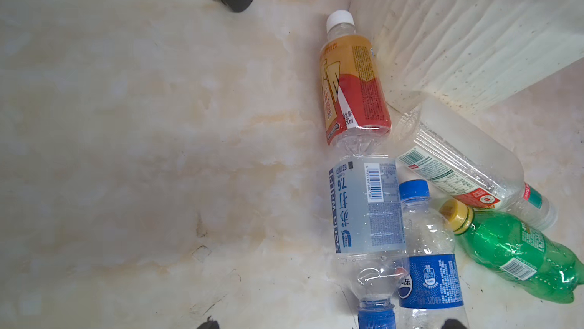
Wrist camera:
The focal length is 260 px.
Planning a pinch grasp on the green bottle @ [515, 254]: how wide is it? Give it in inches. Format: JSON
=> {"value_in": 2.0}
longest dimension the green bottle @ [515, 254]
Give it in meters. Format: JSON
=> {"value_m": 0.149}
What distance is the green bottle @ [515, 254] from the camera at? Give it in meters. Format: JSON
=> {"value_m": 0.245}
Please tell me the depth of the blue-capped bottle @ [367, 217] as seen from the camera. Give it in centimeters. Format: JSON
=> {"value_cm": 20.9}
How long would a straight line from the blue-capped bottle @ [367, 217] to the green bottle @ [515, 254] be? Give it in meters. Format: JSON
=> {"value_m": 0.155}
